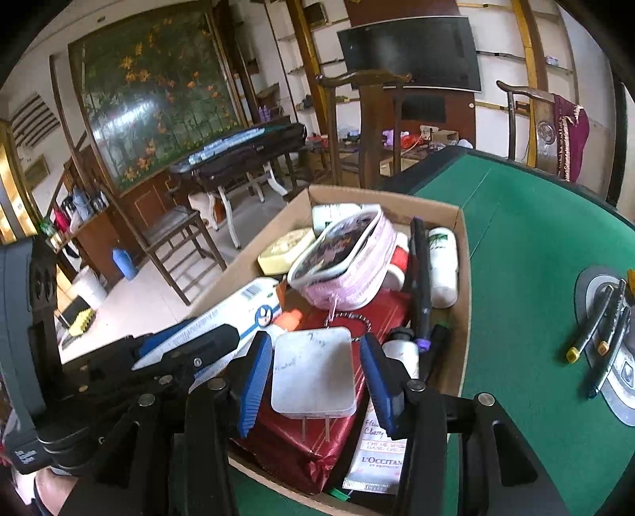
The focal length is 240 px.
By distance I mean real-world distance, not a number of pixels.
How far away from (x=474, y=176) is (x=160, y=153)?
2.821 meters

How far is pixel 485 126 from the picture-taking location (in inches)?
53.34

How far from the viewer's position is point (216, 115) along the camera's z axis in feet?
7.669

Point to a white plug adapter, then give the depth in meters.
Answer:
(312, 371), 0.126 meters

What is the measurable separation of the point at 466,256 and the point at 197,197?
2313 mm

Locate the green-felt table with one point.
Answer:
[528,246]

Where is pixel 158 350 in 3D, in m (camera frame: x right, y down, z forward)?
(-0.105, 0.052, 0.136)

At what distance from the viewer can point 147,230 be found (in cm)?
140.4

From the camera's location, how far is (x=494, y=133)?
1332mm

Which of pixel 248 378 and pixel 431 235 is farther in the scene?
pixel 431 235

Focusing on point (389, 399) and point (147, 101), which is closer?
point (389, 399)

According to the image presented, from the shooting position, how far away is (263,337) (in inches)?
4.16

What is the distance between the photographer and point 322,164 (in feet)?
7.434

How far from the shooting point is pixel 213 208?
6.636 ft

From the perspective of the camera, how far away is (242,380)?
0.241 feet

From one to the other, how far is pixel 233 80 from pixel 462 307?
3.415 metres

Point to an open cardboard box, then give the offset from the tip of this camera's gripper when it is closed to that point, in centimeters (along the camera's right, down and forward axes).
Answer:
(462, 254), offset (13.6, -5.5, 6.3)

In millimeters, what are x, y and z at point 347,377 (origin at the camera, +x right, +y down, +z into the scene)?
(19, 55, 122)

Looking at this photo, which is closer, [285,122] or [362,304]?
[362,304]

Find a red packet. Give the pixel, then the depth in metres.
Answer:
[302,449], 0.111 metres

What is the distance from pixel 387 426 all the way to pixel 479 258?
0.777 feet
